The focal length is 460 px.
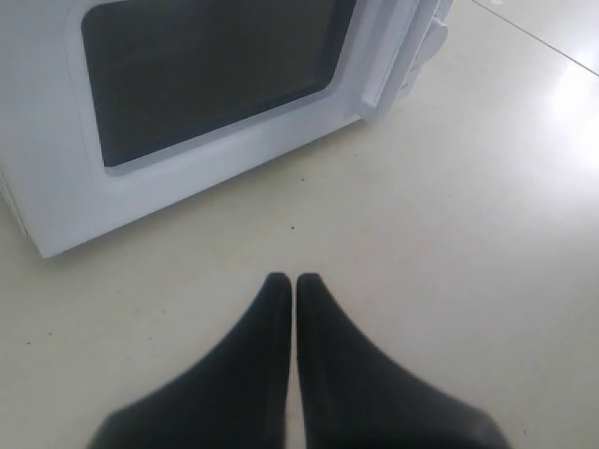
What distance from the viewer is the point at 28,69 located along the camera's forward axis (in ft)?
0.737

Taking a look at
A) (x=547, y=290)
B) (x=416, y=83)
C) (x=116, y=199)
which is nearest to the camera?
(x=116, y=199)

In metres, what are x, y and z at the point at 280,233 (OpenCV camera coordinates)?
(-0.016, 0.027, 0.418)

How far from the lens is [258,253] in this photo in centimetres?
39.9

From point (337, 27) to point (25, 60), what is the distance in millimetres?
245

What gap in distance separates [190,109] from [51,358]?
19.5 centimetres

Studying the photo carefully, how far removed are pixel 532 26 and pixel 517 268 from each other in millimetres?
555

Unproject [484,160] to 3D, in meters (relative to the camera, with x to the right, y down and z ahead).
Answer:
(0.216, -0.050, 0.537)

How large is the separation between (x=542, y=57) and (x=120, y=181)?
68.7 centimetres

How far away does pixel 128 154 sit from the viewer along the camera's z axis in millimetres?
318

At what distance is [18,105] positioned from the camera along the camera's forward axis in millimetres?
234

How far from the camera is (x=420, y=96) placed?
60.3 cm

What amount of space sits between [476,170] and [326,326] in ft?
1.584

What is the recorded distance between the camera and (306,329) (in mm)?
84

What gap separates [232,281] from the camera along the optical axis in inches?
14.89

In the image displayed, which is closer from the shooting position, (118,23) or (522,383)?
(118,23)

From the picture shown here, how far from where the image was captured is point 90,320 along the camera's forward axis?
0.339 metres

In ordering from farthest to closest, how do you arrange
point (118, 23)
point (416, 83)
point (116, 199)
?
point (416, 83) → point (116, 199) → point (118, 23)

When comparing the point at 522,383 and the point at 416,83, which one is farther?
the point at 416,83

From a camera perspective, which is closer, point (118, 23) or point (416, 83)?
point (118, 23)

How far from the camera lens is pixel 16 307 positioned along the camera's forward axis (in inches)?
13.25

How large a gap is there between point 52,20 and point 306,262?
260 mm

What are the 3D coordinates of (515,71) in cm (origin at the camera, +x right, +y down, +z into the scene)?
(32.2, -19.6, 68.8)
